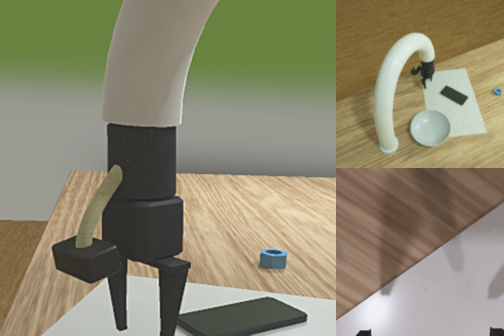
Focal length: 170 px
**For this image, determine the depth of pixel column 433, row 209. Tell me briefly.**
Roughly 4 inches from the viewpoint.

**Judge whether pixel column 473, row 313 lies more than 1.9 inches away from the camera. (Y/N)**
Y

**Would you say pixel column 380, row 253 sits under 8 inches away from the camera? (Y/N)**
Y

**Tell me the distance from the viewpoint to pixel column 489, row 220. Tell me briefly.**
4 inches, roughly.

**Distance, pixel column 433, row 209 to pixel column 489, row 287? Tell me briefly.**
Approximately 2 inches.

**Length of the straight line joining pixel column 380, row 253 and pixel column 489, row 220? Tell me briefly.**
My estimate is 3 inches.

